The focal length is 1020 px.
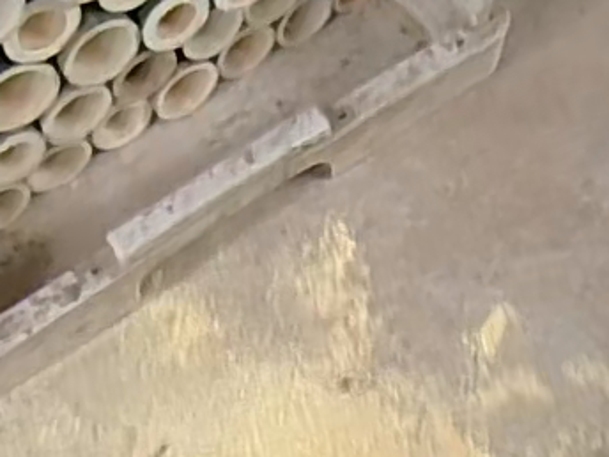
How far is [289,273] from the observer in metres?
0.869

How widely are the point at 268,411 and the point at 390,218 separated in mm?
200

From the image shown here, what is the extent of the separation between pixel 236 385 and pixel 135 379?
82mm

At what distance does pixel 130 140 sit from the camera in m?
0.923

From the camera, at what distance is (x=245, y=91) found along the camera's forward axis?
3.099 feet

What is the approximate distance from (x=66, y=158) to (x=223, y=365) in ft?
0.797

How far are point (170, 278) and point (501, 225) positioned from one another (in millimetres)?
289

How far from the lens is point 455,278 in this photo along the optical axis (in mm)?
867

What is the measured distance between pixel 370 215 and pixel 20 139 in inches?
11.97

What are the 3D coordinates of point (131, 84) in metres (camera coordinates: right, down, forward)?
(-0.147, -0.123, 0.858)

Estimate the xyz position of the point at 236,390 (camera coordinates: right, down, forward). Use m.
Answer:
(-0.055, 0.129, 0.824)

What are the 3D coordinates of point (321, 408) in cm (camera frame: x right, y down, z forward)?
(1.3, 14.2, 81.8)

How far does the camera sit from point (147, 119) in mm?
913

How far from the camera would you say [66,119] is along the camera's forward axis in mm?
833

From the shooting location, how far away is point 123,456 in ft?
2.624

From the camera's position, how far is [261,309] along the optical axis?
33.62 inches

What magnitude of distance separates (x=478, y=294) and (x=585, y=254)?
4.01 inches

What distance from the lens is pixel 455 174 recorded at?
2.975 ft
